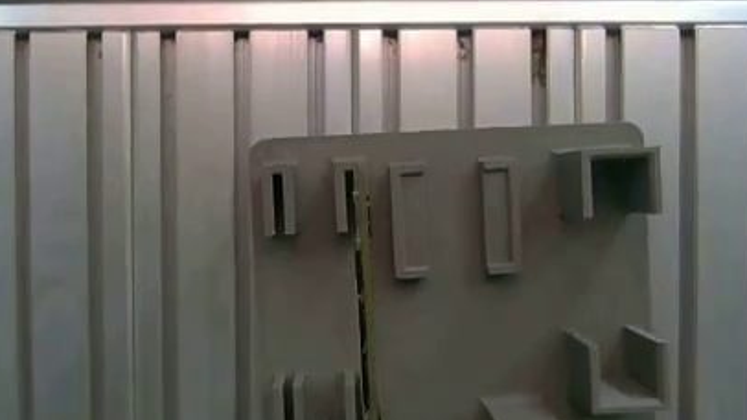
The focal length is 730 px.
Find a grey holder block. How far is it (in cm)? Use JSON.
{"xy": [611, 177], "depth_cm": 38.1}
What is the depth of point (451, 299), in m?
0.382
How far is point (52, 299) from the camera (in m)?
0.393
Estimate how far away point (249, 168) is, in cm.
39.2
